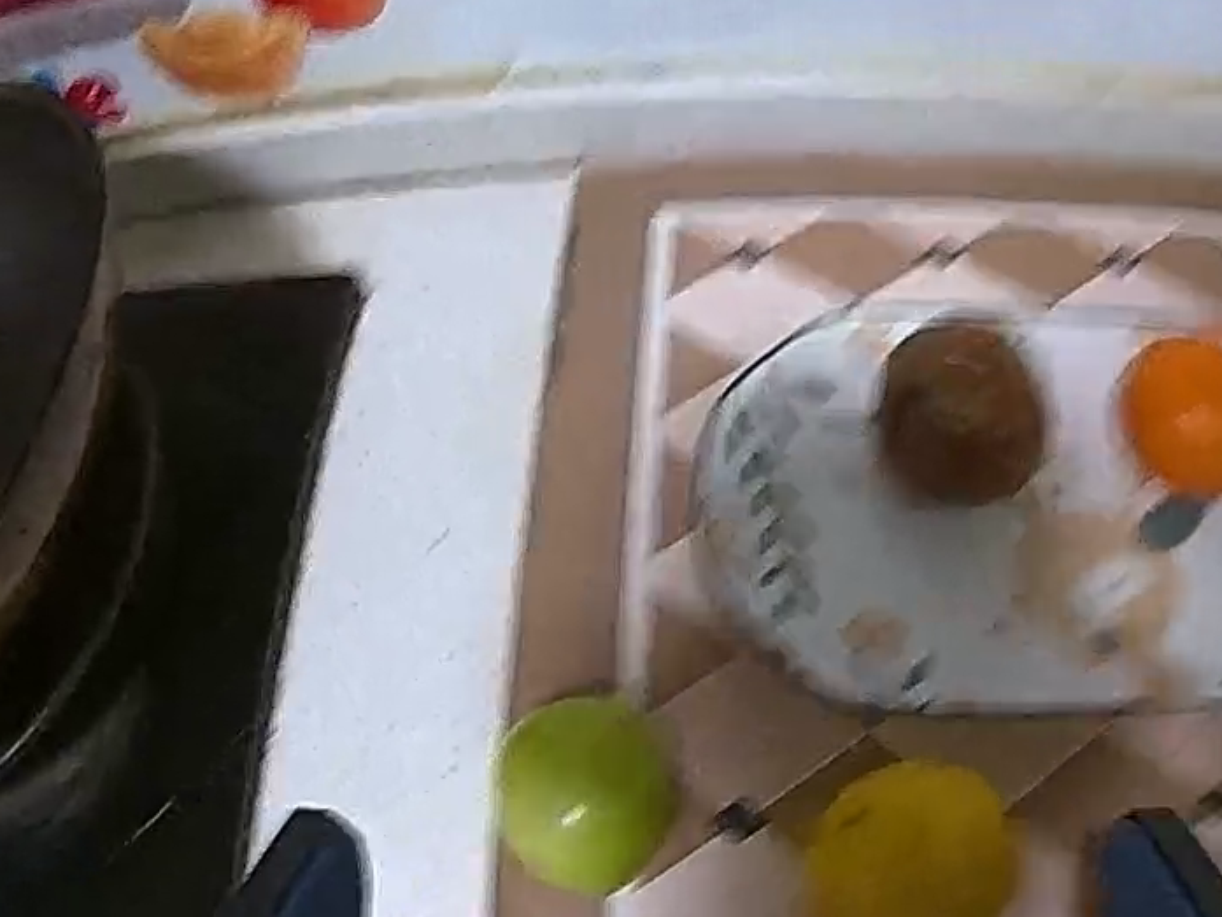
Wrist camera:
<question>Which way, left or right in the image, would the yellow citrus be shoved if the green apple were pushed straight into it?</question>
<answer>right</answer>
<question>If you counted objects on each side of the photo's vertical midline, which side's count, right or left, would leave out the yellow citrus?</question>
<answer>left</answer>
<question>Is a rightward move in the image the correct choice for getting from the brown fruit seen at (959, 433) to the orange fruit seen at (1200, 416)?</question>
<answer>yes</answer>
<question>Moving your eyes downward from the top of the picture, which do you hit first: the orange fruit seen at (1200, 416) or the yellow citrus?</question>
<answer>the orange fruit</answer>
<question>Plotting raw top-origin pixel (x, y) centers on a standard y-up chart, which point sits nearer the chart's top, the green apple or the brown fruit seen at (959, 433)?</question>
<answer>the green apple</answer>
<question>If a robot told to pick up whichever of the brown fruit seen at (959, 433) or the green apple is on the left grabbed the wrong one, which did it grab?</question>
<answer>the brown fruit</answer>
